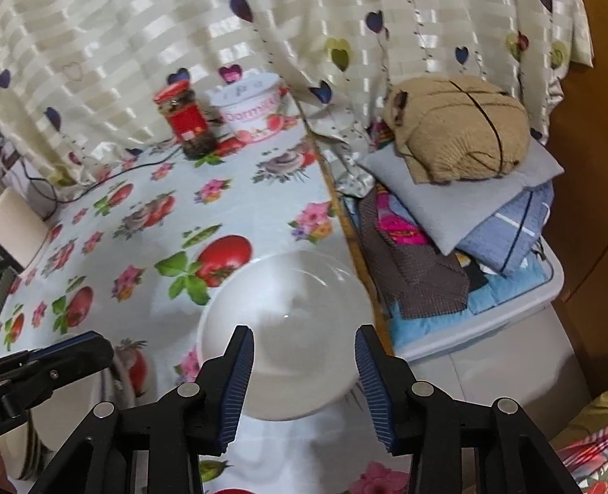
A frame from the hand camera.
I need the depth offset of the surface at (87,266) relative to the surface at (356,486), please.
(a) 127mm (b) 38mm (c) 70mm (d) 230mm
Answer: d
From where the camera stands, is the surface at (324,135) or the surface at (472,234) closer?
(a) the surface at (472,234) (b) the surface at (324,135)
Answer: a
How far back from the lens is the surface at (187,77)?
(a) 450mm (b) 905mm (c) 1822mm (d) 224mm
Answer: a
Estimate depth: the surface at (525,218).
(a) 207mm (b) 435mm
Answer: b
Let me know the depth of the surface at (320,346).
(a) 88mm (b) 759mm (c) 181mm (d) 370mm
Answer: c
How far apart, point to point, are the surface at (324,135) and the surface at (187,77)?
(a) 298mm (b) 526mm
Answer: a
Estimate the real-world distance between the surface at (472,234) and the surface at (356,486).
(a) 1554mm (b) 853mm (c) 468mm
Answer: c
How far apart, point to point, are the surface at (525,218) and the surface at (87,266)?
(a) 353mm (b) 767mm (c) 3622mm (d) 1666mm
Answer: b
